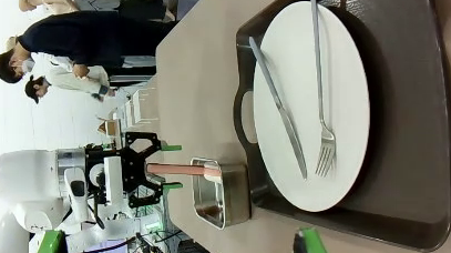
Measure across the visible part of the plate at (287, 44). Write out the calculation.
Actual size: about 23.2 cm
Edges: (311, 22), (311, 211)
Size in pixels = 211 - 22 = 189 px
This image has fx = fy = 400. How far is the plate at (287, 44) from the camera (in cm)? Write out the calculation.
Depth = focal length * actual size / size in pixels = 400 * 23.2 / 189 = 49.1 cm
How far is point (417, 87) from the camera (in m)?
0.328
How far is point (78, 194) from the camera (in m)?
0.656
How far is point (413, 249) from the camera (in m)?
0.311
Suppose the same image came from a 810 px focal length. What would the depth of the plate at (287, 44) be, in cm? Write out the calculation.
Depth = focal length * actual size / size in pixels = 810 * 23.2 / 189 = 99.4 cm
